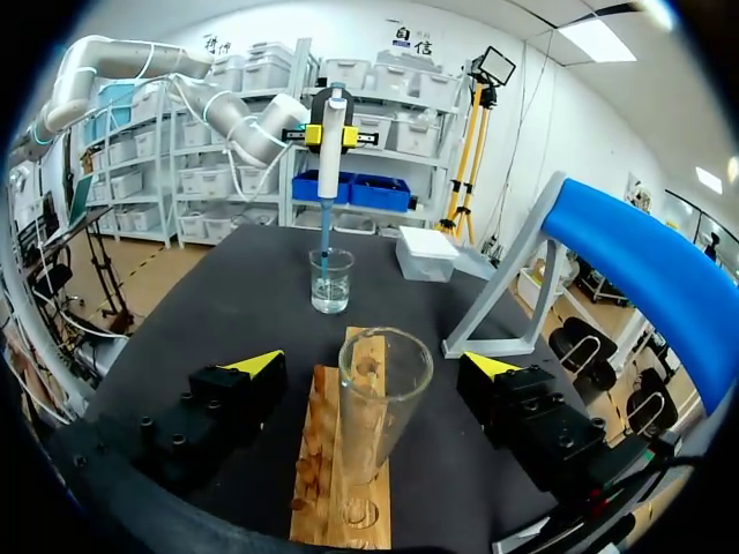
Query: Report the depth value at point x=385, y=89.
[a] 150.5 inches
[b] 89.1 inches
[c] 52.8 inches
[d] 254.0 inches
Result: [c]
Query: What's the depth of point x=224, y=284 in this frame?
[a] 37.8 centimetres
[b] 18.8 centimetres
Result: [a]
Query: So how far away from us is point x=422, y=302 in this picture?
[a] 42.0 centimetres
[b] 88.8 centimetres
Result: [a]
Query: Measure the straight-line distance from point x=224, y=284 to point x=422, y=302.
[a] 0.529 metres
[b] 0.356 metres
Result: [b]
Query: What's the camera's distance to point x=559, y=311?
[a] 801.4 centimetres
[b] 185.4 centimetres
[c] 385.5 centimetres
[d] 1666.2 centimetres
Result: [b]
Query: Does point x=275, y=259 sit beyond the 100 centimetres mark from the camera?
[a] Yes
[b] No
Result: [b]
